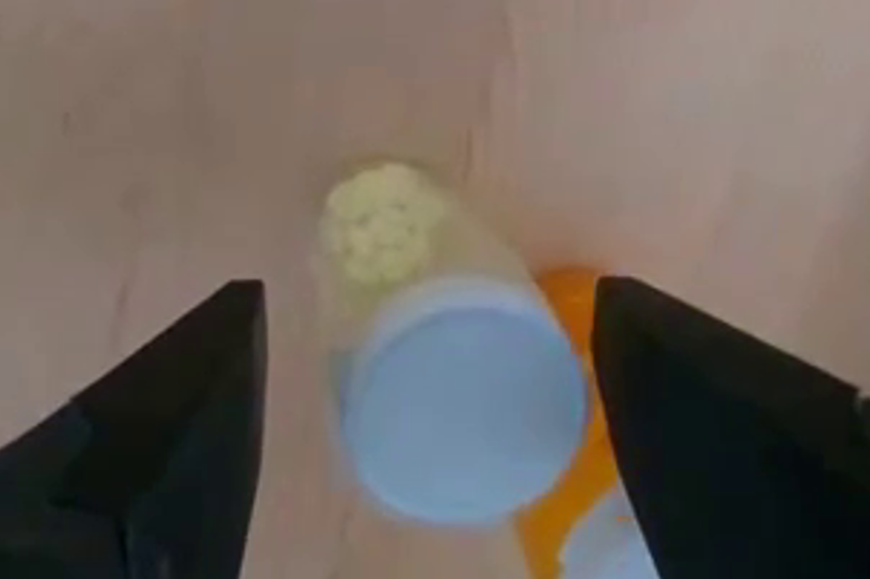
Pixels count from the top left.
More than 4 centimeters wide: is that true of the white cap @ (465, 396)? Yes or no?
no
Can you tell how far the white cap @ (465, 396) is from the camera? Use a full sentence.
The white cap @ (465, 396) lies at roughly 10.2 centimeters from the camera.
